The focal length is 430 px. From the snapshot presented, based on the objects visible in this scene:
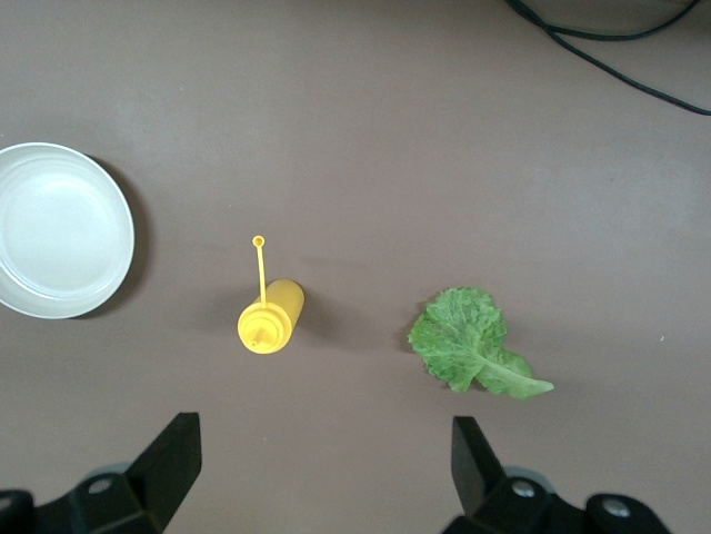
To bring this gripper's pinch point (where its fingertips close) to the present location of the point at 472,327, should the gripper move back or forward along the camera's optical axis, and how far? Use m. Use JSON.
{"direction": "forward", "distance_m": 0.339}

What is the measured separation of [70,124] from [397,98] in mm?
377

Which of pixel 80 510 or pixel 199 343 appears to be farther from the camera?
pixel 199 343

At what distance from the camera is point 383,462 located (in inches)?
21.47

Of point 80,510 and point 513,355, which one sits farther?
point 513,355

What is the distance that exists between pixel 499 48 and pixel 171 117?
38.0 cm

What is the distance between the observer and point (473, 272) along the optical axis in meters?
0.51

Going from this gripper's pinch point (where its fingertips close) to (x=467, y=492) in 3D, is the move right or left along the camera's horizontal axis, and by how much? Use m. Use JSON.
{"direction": "right", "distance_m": 0.043}

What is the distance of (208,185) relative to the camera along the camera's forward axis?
50.0cm

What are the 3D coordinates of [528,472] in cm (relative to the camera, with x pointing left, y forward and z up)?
(-21.7, 54.5, -26.0)

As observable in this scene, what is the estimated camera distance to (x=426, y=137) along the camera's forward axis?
0.49 m

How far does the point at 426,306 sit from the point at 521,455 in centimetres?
23.2

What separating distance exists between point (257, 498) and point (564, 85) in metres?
0.63

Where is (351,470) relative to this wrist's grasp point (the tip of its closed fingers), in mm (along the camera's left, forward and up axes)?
(-2, 383, -197)

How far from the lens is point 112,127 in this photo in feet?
1.61

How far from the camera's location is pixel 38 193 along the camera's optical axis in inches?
19.56

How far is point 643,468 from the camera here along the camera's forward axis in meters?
0.55

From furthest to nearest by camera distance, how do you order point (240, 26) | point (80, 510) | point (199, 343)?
point (199, 343) → point (240, 26) → point (80, 510)

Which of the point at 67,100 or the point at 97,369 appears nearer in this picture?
the point at 67,100

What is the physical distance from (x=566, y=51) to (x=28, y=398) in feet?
2.52

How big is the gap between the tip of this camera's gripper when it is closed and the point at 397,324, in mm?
362

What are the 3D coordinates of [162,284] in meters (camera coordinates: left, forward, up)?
(0.236, 0.516, -0.018)

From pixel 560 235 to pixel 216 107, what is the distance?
1.400 ft

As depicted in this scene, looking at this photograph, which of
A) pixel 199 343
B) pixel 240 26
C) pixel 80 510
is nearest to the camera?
pixel 80 510

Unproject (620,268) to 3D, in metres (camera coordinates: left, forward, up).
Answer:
(-0.314, 0.511, 0.000)

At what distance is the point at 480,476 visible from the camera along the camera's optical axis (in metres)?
0.11

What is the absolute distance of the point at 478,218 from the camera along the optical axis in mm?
504
